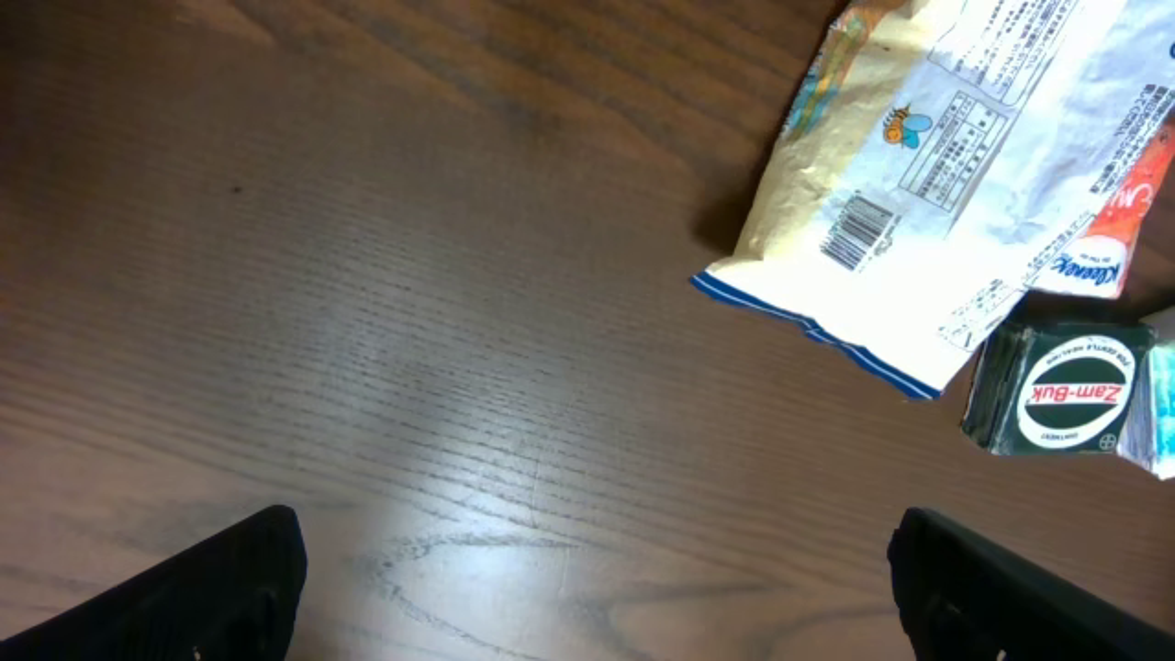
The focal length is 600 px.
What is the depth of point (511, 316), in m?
0.25
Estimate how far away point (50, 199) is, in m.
0.22
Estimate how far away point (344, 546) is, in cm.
28.0
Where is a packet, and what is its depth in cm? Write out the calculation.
Position in the image: (981, 107)
Opposite edges: (807, 75), (1086, 227)
Size in the image = √((1086 - 807)² + (227 - 75)²) = 318 px
Real size ≈ 11.2 cm
Distance from the camera = focal length · real size / size in the image = 600 · 11.2 / 318 = 21.1 cm
